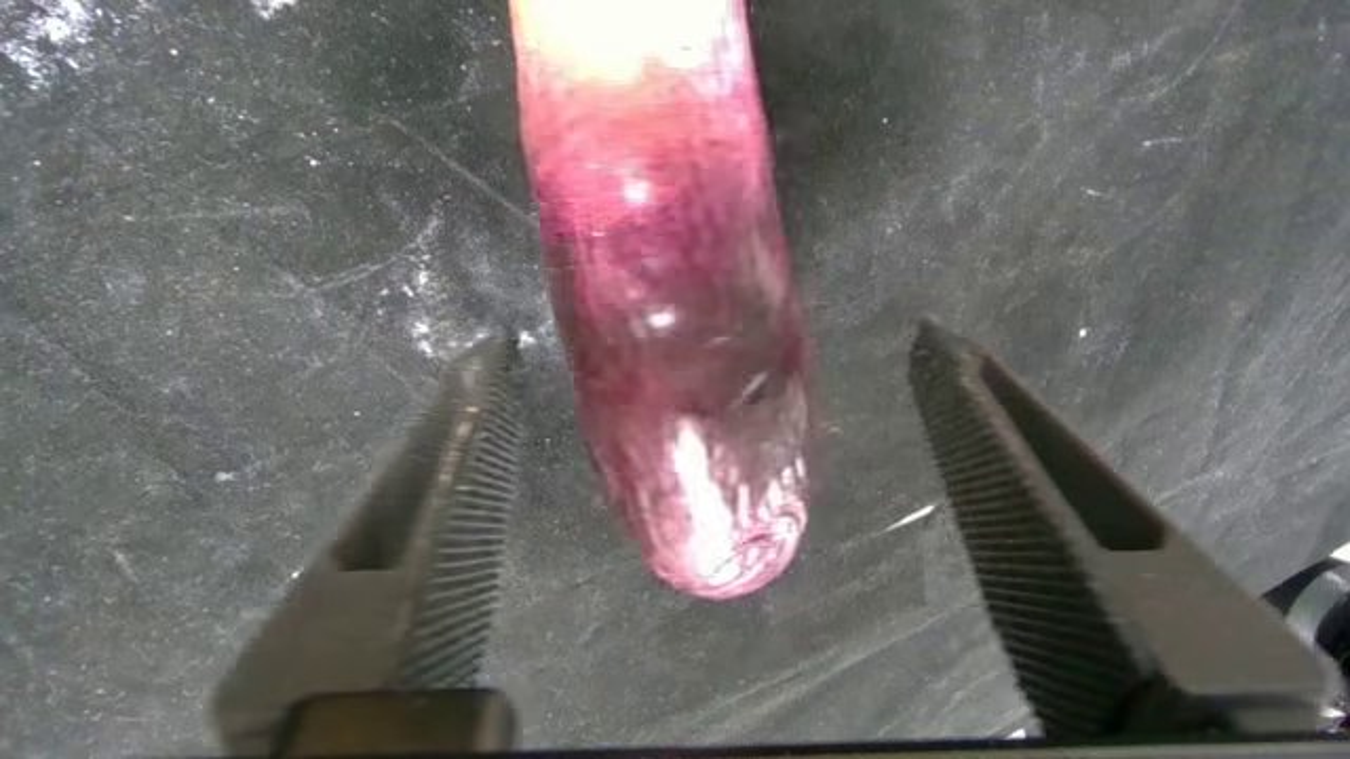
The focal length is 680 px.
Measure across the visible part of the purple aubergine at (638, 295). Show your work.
Actual size ≈ 3.6 cm
Edge pixels: (556, 311), (790, 267)
Size in the image = √((790 − 556)² + (311 − 267)²) = 238 px
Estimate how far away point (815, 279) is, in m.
0.154
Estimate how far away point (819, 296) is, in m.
0.157
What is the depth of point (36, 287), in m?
0.102
